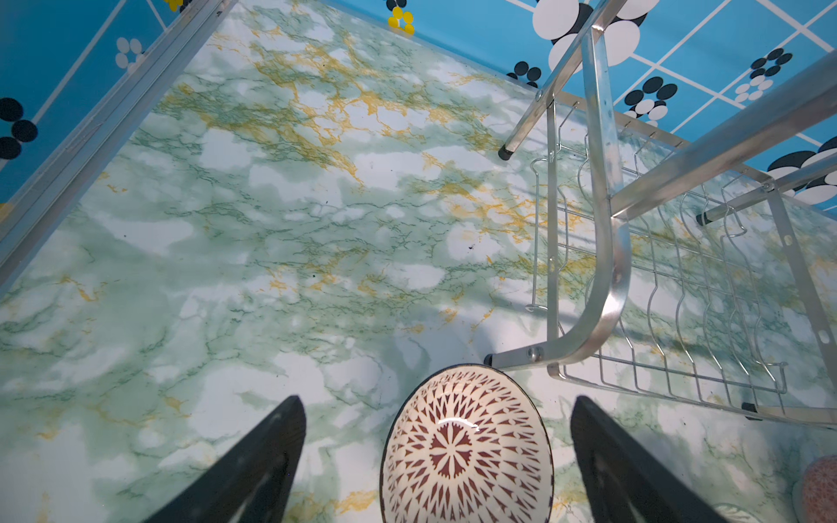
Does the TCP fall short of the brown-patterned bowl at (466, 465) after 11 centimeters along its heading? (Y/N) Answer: N.
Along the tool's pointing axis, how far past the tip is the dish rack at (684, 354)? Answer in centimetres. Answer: 18.1 centimeters.
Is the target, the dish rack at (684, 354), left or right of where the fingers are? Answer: Right.
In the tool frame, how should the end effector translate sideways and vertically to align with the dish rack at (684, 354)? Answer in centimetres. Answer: 28.5 centimeters right and 16.5 centimeters down.
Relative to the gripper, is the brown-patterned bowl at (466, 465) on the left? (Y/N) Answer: N.
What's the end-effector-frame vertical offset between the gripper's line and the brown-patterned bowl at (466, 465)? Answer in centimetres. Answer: 15.2 centimeters down.
